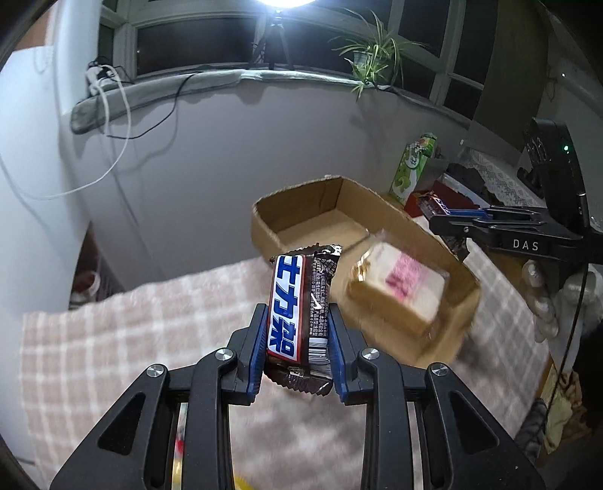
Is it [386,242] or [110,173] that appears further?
[110,173]

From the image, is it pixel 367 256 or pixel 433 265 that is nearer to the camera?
pixel 367 256

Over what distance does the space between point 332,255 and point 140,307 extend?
213 millimetres

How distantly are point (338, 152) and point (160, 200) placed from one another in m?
0.535

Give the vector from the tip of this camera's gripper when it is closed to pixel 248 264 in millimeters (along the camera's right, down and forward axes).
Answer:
(-57, -19, 139)

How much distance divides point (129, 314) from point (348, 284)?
24.0 cm

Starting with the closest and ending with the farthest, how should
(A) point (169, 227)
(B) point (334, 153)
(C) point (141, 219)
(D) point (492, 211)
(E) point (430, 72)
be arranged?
1. (D) point (492, 211)
2. (C) point (141, 219)
3. (A) point (169, 227)
4. (B) point (334, 153)
5. (E) point (430, 72)

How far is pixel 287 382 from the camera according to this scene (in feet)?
0.304

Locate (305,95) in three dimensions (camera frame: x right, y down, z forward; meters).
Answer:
(0.021, -0.395, 0.494)

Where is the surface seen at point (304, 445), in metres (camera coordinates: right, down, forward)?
(0.006, 0.161, 0.141)

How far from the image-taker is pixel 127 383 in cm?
14.6

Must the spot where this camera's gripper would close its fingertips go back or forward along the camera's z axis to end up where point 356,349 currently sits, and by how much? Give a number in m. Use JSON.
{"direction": "back", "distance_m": 0.050}

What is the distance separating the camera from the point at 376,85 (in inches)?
20.97

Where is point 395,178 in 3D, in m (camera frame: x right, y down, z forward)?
(0.399, -0.295, 0.857)

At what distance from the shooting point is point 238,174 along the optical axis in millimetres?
583

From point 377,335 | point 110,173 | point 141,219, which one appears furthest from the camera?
point 141,219

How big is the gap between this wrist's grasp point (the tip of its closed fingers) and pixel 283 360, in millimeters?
40

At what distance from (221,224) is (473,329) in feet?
2.181

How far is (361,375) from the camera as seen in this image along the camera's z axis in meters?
0.070

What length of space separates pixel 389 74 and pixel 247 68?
39.7 centimetres

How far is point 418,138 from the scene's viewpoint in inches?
29.34

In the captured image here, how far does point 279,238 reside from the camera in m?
0.297

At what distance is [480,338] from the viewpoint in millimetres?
222

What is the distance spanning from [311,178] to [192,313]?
58.3cm

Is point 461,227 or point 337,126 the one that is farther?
point 337,126

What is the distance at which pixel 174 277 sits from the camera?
72.9 centimetres

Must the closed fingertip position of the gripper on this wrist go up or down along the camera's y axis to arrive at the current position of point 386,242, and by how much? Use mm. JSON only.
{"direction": "up", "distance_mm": 44}
